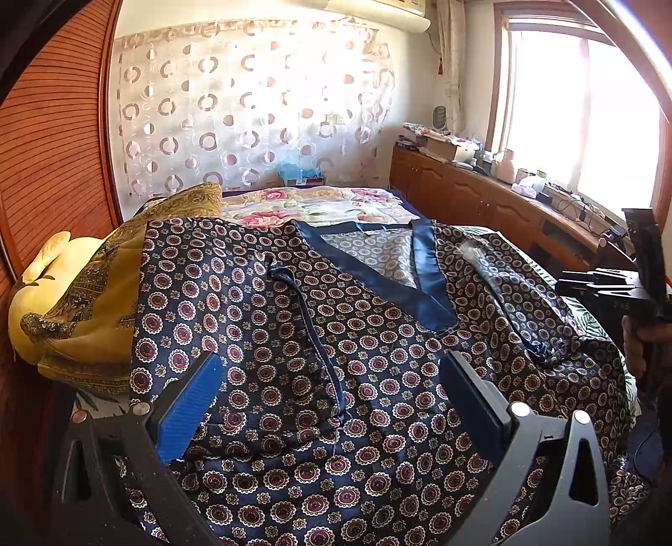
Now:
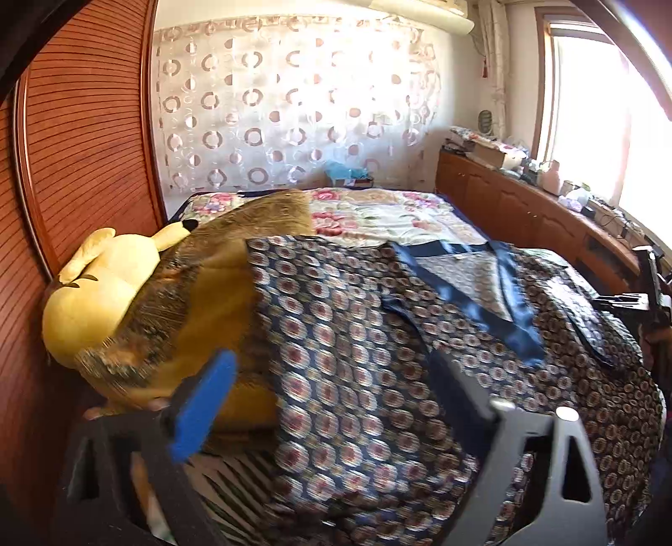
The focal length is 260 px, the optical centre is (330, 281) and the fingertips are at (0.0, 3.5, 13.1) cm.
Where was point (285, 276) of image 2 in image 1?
[169, 246]
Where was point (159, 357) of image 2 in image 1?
[80, 318]
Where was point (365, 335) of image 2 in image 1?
[243, 297]
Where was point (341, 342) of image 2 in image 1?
[214, 300]
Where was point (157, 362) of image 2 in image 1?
[78, 321]
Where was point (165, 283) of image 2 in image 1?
[93, 264]
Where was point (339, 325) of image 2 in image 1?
[214, 286]
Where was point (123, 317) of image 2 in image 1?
[62, 296]
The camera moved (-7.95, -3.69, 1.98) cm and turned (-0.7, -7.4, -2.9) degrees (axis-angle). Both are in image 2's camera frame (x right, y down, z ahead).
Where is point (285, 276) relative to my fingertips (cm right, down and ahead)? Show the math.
Same point in image 1: (169, 246)
Lens distortion: too large to triangulate
Estimated depth ≈ 19.3 cm
Right of the camera = (x - centre x) * depth / focal length = (285 - 330) * 19.3 / 260 = -3.3 cm
Down from the camera = (y - centre y) * depth / focal length = (276 - 281) * 19.3 / 260 = -0.4 cm
From the fingertips = (right, down, depth) - fingertips = (-3.3, -0.4, 19.3) - (0.0, 3.5, 13.1) = (-3.3, -3.9, 6.2) cm
Is that point where the fingertips would close? no
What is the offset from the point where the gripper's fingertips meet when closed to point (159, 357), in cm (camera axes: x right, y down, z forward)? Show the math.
Same point in image 1: (80, 318)
Lens distortion: too large to triangulate
Estimated depth ≈ 15.9 cm
Right of the camera ≈ -12.9 cm
Down from the camera ≈ 5.7 cm
From the fingertips = (right, down, depth) - fingertips = (-12.9, 5.7, 15.9) - (0.0, 3.5, 13.1) = (-12.9, 2.2, 2.8) cm
Is that point where the fingertips would close? no
